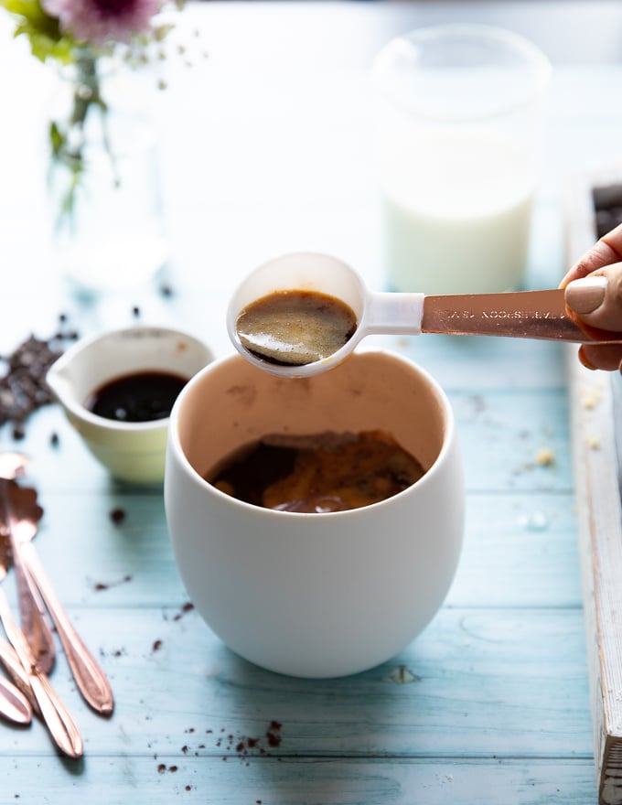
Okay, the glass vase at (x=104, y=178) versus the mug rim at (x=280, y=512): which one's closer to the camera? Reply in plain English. The mug rim is closer to the camera.
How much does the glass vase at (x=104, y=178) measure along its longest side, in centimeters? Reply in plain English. About 9.8 centimeters.
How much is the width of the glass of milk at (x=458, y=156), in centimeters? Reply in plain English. Looks like 7.0 centimeters.
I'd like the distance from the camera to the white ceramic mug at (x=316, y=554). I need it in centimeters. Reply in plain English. The camera is 46.6 centimeters from the white ceramic mug at (x=316, y=554).
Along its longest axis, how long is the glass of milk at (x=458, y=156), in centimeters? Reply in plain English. About 11.4 centimeters, I think.
